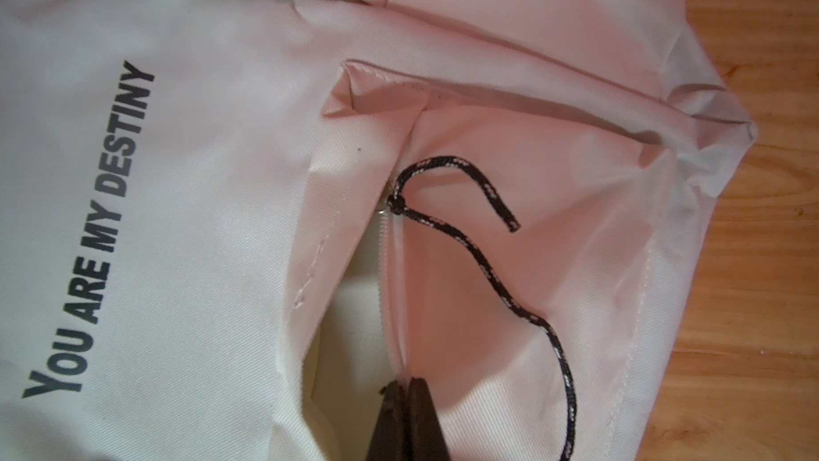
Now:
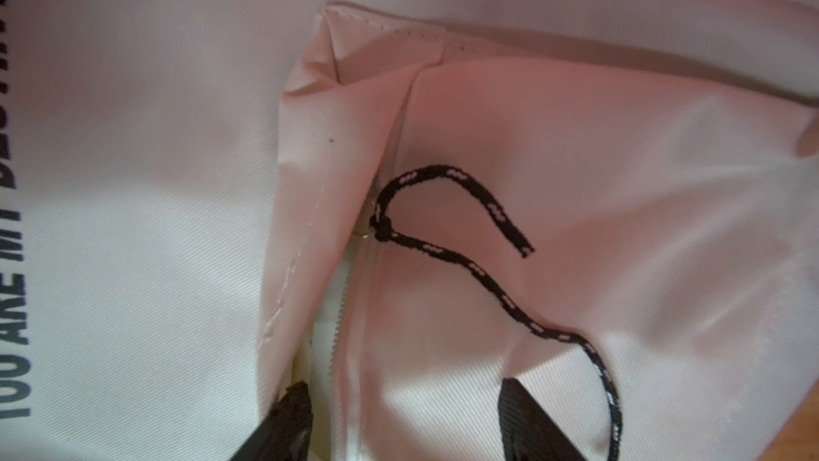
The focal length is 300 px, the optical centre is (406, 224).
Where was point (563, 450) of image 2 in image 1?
on the gripper
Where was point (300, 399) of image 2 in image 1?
on the gripper
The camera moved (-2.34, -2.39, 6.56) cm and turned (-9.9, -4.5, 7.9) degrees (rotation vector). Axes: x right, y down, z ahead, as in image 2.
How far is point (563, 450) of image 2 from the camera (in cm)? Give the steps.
Match in image 1: it moves with the camera, so can't triangulate
Depth by eye ≈ 6.5 cm
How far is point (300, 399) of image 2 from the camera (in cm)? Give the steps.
Match in image 1: it moves with the camera, so can't triangulate
Depth by eye ≈ 8.5 cm
